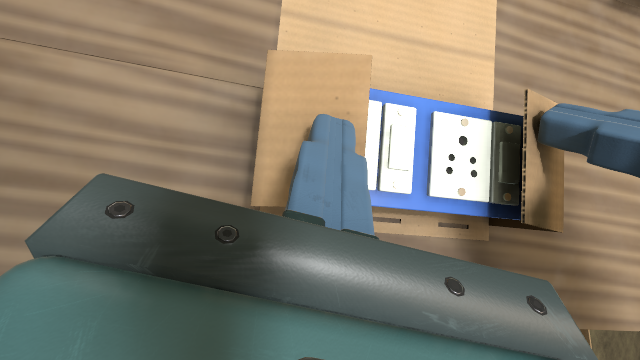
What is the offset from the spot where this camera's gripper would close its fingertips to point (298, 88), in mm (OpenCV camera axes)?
(-17, -28, 15)

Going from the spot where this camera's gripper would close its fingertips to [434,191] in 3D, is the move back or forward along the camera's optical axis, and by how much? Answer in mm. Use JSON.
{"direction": "forward", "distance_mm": 44}

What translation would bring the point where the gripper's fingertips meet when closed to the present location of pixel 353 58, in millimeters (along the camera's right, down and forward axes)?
(13, -43, 11)

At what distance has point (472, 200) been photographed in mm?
202

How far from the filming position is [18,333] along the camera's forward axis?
38 mm

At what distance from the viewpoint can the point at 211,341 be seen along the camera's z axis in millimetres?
43

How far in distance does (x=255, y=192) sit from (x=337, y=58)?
0.087 m

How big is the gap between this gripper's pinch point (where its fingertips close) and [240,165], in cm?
9.9

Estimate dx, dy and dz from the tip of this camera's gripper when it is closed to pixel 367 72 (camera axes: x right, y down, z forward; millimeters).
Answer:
(20, -35, 9)

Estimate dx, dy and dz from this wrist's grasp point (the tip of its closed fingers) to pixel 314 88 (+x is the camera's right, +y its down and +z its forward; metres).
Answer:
(-0.008, -0.027, 0.013)

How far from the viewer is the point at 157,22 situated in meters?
0.219

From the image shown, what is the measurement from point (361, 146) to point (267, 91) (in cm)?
6.3

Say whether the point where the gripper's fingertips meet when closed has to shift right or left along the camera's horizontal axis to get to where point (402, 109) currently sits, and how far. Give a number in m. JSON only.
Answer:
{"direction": "right", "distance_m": 0.049}

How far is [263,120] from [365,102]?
5.8 cm

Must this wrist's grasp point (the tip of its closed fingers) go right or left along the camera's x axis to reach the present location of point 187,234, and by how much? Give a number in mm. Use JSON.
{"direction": "left", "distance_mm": 31}

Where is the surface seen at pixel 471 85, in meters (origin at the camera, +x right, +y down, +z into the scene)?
(0.139, -0.087, 0.271)

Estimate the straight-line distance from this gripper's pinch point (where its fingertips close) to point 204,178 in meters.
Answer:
0.115

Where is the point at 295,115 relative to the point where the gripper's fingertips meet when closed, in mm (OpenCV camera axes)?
(-19, -12, 13)

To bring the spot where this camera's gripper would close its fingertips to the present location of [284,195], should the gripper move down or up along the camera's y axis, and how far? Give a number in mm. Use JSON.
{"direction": "down", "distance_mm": 32}

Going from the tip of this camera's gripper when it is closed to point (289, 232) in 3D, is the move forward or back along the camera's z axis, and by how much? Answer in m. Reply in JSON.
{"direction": "back", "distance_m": 0.087}
